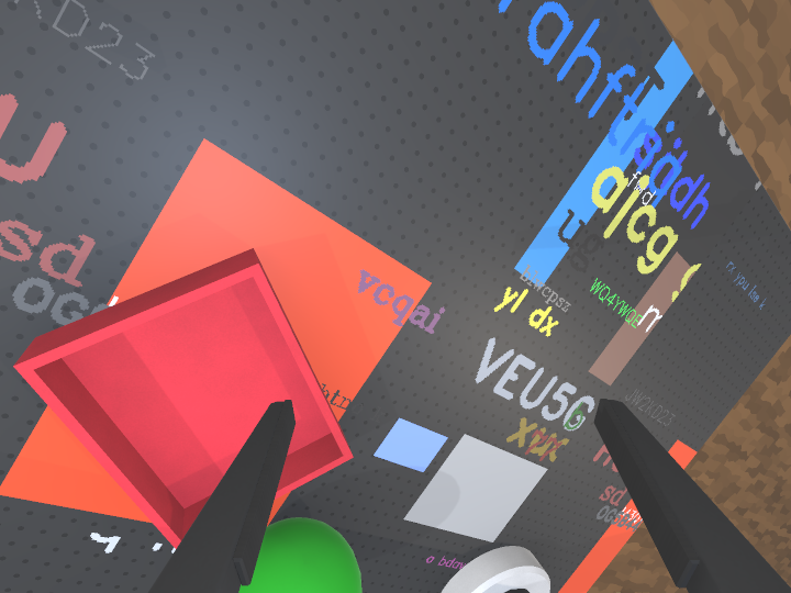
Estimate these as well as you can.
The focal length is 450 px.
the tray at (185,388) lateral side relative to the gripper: left
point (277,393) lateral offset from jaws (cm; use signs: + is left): +7.0
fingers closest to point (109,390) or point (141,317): point (141,317)
